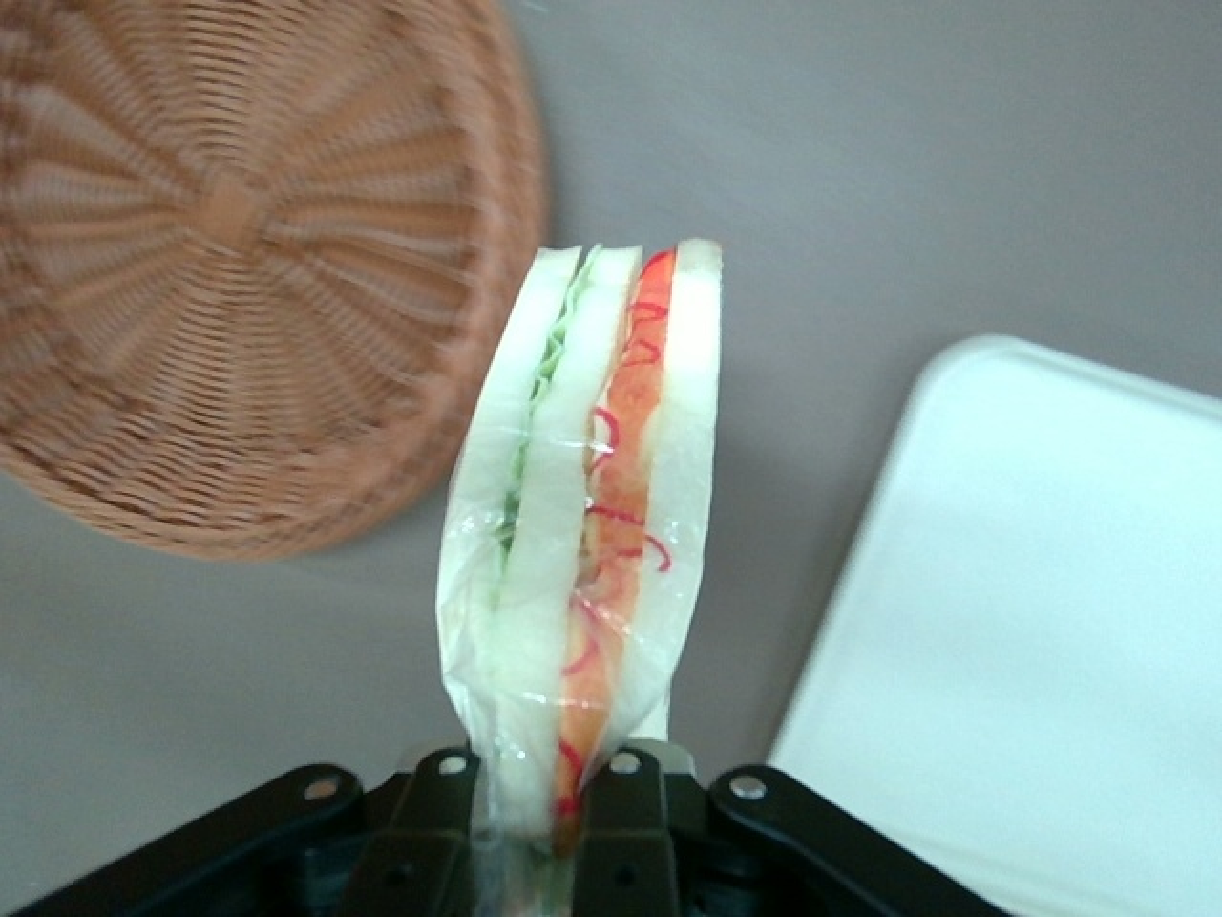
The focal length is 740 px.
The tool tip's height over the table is 7.7 inches.
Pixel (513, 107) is 2.3 inches above the table.
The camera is 13.4 inches above the table.
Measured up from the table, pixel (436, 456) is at 2.2 inches.
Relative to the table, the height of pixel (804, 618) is 0.0 inches.
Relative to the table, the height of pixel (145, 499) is 1.7 inches.
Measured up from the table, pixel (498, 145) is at 2.2 inches.
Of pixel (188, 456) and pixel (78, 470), pixel (188, 456) is lower.
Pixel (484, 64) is 2.3 inches above the table.
